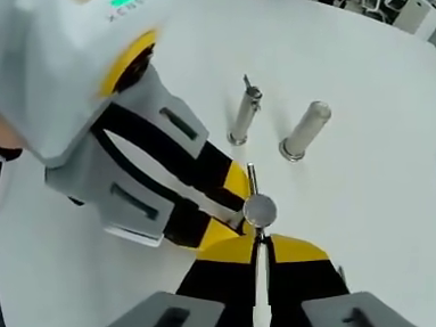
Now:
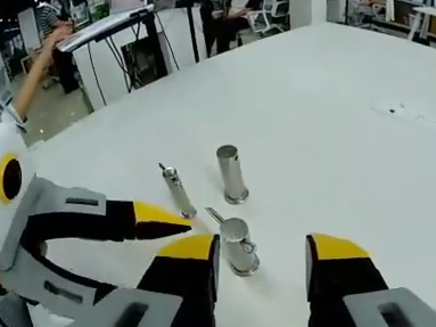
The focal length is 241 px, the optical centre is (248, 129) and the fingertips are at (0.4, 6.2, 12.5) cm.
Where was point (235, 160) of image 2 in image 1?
[322, 122]
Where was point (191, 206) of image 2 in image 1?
[245, 134]
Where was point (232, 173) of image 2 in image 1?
[308, 131]
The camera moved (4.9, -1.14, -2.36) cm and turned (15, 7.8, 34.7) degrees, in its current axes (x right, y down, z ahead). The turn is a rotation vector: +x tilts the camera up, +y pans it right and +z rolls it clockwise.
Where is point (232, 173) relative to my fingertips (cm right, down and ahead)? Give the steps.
Same point in image 1: (308, 131)
Lens distortion: small
Without the rotation = (308, 131) rotated by (-15, -7.8, -34.7) degrees = (286, 166)
Disparity in x = 286 − 232 = 54 px
Pixels from centre = 286 − 248 = 38 px
Depth = (focal length × move right − pixels from centre × move ahead) ÷ disparity = (241 × 4.9 − 38 × (-2.36)) ÷ 54 = (1180.9 − (-89.68)) ÷ 54 = 1270.58 ÷ 54 = 23.5 cm
Right of the camera = (x − centre x) × depth ÷ focal length = (232 − 248) × 23.5 ÷ 241 = -1.6 cm
Down from the camera = (y − centre y) × depth ÷ focal length = (173 − 129) × 23.5 ÷ 241 = 4.3 cm
From the fingertips = (right, down, depth) − fingertips = (-1.6, 4.3, 23.5) − (0.4, 6.2, 12.5) = (-2.0, -1.9, 11.0) cm
Between the fingers? no
